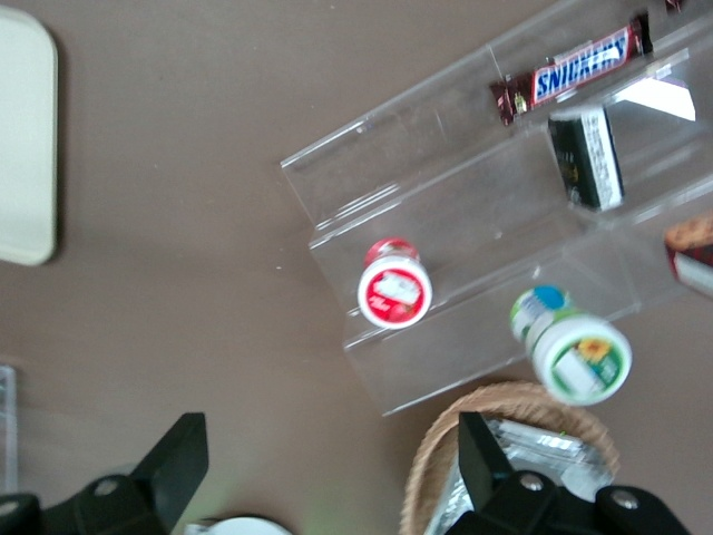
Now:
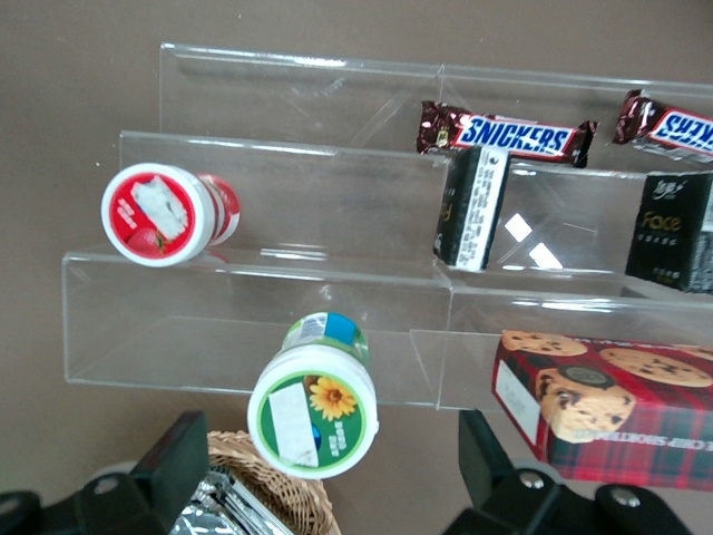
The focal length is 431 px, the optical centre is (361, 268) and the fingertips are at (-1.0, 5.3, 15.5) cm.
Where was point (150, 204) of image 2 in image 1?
[390, 290]
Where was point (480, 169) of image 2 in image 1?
[588, 134]
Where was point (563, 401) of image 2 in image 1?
out of view
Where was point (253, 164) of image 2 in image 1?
[407, 214]
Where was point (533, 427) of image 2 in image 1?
out of view
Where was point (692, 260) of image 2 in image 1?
out of view
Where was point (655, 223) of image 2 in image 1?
out of view
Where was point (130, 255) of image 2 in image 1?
[394, 326]
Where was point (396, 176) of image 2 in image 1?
[510, 161]
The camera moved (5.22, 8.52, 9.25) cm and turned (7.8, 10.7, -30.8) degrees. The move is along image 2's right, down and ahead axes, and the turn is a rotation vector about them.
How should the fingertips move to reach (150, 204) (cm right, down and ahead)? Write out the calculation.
In image 1: (390, 290)
Lens distortion: small
Corrected for the turn = (390, 290) rotated by (-7.8, -10.7, 30.8) degrees = (281, 338)
Shift in y = 338 − 204 = 134 px
Pixels from centre = 338 − 268 = 70 px
Depth = (focal length × move down − pixels from centre × move ahead) ÷ shift = (431 × 8.52 − 70 × 9.25) ÷ 134 = (3672.12 − 647.5) ÷ 134 = 3024.62 ÷ 134 = 22.6 cm
Right of the camera = (x − centre x) × depth ÷ focal length = (150 − 361) × 22.6 ÷ 431 = -11.1 cm
Down from the camera = (y − centre y) × depth ÷ focal length = (204 − 268) × 22.6 ÷ 431 = -3.4 cm
Offset = (right, down, depth) − fingertips = (-11.1, -3.4, 22.6) − (-1.0, 5.3, 15.5) = (-10.1, -8.7, 7.1) cm
Would closing now pinch that exact spot? no
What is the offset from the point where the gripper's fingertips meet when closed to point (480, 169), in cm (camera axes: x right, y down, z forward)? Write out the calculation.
In image 1: (588, 134)
Lens distortion: small
Corrected for the turn = (588, 134) rotated by (-7.8, -10.7, 30.8) degrees = (512, 303)
Shift in y = 303 − 169 = 134 px
Pixels from centre = 303 − 268 = 35 px
Depth = (focal length × move down − pixels from centre × move ahead) ÷ shift = (431 × 8.52 − 35 × 9.25) ÷ 134 = (3672.12 − 323.75) ÷ 134 = 3348.37 ÷ 134 = 25.0 cm
Right of the camera = (x − centre x) × depth ÷ focal length = (480 − 361) × 25.0 ÷ 431 = 6.9 cm
Down from the camera = (y − centre y) × depth ÷ focal length = (169 − 268) × 25.0 ÷ 431 = -5.7 cm
Offset = (right, down, depth) − fingertips = (6.9, -5.7, 25.0) − (-1.0, 5.3, 15.5) = (7.9, -11.0, 9.5) cm
Would closing now pinch that exact spot? no
